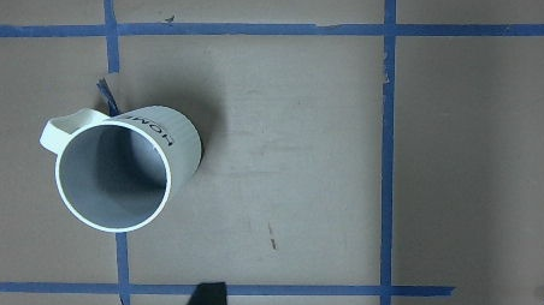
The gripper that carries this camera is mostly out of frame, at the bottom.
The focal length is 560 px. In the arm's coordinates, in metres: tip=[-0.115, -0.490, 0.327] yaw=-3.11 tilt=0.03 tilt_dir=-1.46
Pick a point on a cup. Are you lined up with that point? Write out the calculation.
Cup: pixel (120, 166)
Where the gripper would land: (367, 129)
Error right in the picture ≈ -0.215 m
Error up in the picture ≈ -0.027 m
Picture right, in the arm's axes = (cos(yaw), sin(yaw)) = (cos(-3.11), sin(-3.11)) = (-1.000, -0.032)
Picture up, in the arm's axes = (-sin(yaw), cos(yaw)) = (0.032, -1.000)
Move = error right × picture right + error up × picture up = -0.215 × (-1.000, -0.032) + (-0.027) × (0.032, -1.000) = (0.214, 0.034) m
Goal = tip + move = (-0.115, -0.490) + (0.214, 0.034) = (0.099, -0.456) m
Distance to move = √(0.214² + 0.034²) = 0.217 m
Lined up (within 0.02 m)? 0.217 ≥ 0.02, so no
